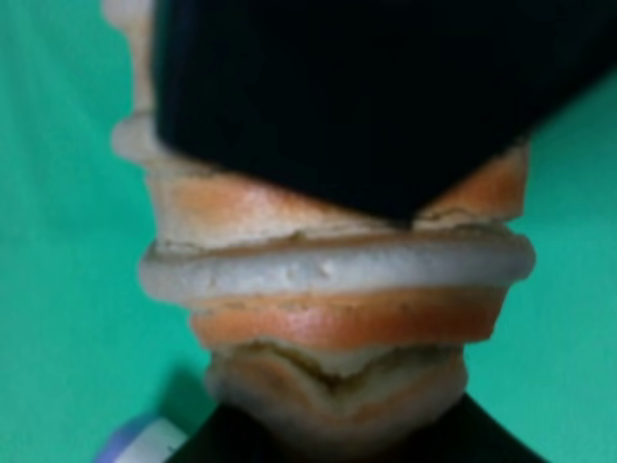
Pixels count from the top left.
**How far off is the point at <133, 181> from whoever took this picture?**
31.8 cm

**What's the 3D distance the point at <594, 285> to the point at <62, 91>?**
29.6 cm

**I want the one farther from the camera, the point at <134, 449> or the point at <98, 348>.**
the point at <98, 348>

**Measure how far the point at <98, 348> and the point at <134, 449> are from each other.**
7.6 cm

